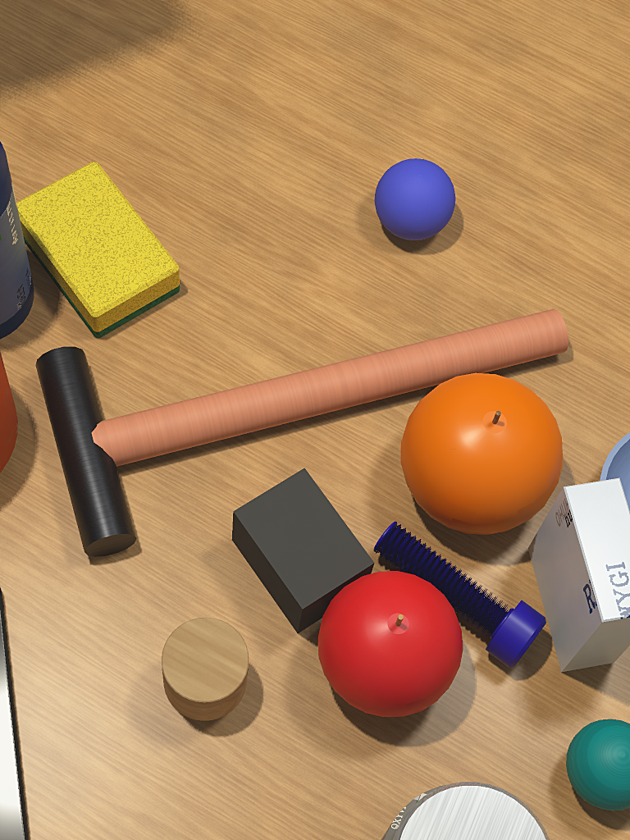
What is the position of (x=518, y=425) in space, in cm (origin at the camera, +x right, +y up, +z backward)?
(10.0, -0.3, -71.3)

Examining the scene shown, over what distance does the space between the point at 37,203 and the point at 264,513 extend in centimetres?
22.6

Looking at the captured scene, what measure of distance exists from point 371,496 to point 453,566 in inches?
2.45

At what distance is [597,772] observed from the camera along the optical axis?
0.679 m

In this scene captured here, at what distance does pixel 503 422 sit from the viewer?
71.1 cm

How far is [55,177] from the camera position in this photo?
84.4cm

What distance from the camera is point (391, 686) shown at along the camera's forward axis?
0.674 meters

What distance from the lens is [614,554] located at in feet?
2.216

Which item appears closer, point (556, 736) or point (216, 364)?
point (556, 736)

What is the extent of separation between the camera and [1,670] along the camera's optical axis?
0.711 metres

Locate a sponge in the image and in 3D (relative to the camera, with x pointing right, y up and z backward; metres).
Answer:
(97, 249), at (-0.119, 0.093, -0.795)

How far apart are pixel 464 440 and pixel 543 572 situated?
0.287 feet

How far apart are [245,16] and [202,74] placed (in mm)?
52

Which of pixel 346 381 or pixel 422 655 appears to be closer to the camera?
pixel 422 655

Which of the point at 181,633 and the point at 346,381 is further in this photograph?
the point at 346,381

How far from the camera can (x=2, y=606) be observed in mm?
726

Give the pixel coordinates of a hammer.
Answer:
(250, 408)

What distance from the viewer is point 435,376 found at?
0.784 meters

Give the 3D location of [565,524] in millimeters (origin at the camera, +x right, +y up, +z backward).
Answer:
(120, -50, -694)
